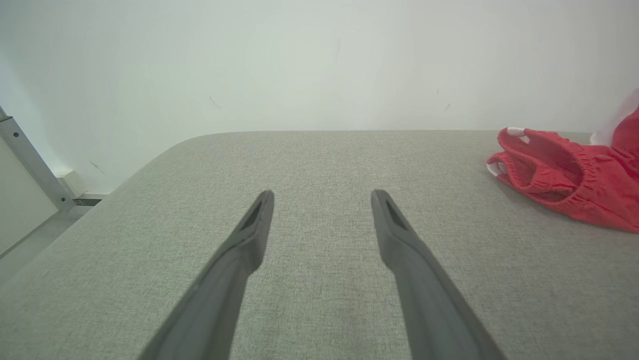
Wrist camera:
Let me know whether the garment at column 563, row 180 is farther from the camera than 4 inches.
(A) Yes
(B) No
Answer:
(A)
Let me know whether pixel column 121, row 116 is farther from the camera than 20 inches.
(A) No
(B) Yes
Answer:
(B)
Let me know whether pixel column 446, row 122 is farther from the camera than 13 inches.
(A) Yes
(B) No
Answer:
(A)
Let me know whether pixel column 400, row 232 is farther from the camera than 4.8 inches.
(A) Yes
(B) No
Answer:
(B)
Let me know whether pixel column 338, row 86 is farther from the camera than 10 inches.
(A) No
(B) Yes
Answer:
(B)
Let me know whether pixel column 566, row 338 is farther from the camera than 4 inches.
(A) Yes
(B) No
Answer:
(A)
